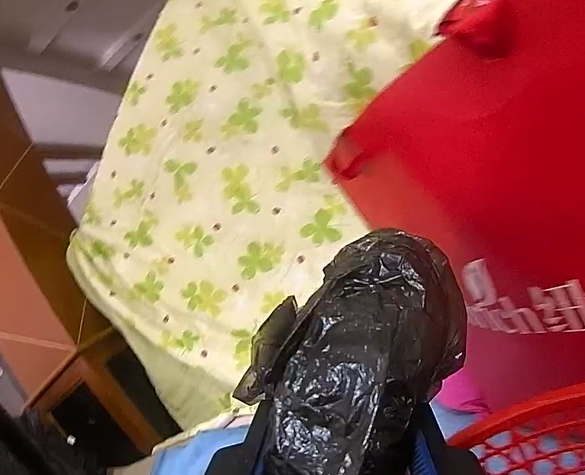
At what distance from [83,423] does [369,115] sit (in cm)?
133.0

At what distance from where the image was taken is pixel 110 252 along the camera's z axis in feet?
4.11

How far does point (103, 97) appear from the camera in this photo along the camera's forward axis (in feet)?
10.57

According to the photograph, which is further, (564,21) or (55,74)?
(55,74)

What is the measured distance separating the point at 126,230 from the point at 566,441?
1.26 meters

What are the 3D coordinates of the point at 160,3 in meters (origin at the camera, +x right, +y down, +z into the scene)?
(-1.086, -1.900, 2.902)

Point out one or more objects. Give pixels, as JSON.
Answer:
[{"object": "wadded black plastic bag", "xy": [353, 399]}]

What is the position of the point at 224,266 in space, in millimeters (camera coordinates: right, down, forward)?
(-186, 77, 1140)

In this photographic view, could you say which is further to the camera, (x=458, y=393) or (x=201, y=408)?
(x=201, y=408)

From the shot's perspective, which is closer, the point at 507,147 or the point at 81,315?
the point at 507,147

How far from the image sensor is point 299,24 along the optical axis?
816mm

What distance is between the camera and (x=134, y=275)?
1.22 metres

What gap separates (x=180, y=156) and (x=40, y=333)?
69.5 centimetres

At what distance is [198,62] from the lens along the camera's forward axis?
115.5 cm

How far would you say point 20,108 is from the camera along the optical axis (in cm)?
253.1

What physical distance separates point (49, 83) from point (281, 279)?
8.475ft

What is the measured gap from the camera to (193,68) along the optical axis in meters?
1.16

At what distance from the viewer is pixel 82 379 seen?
1.10 m
